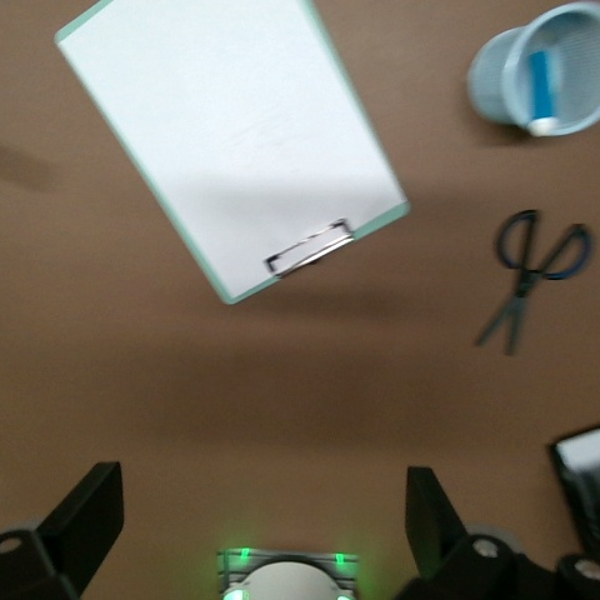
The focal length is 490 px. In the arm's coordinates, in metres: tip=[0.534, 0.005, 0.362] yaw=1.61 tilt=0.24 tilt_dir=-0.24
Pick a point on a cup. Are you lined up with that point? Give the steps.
Cup: pixel (499, 76)
Spot straight below the gripper: (309, 240)
Gap right in the image ≈ 0.153 m
Gap up in the image ≈ 0.149 m
Image right, in the arm's axes = (cos(yaw), sin(yaw)) = (cos(1.61), sin(1.61)) = (-0.039, 0.999)
Image up, in the arm's axes = (-sin(yaw), cos(yaw)) = (-0.999, -0.039)
Move = gap right × image right + gap up × image up = 0.153 × (-0.039, 0.999) + 0.149 × (-0.999, -0.039) = (-0.155, 0.147) m
Target = tip + move = (0.534, 0.005) + (-0.155, 0.147) = (0.379, 0.152) m
Distance to move = √((-0.155)² + 0.147²) = 0.214 m
Lined up (within 0.02 m)? 0.214 ≥ 0.02, so no
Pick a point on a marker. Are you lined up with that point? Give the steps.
Marker: pixel (541, 81)
Spot straight below the gripper: (309, 240)
Gap right in the image ≈ 0.204 m
Gap up in the image ≈ 0.149 m
Image right, in the arm's axes = (cos(yaw), sin(yaw)) = (cos(1.61), sin(1.61)) = (-0.039, 0.999)
Image up, in the arm's axes = (-sin(yaw), cos(yaw)) = (-0.999, -0.039)
Move = gap right × image right + gap up × image up = 0.204 × (-0.039, 0.999) + 0.149 × (-0.999, -0.039) = (-0.157, 0.198) m
Target = tip + move = (0.534, 0.005) + (-0.157, 0.198) = (0.377, 0.203) m
Distance to move = √((-0.157)² + 0.198²) = 0.253 m
Lined up (within 0.02 m)? 0.253 ≥ 0.02, so no
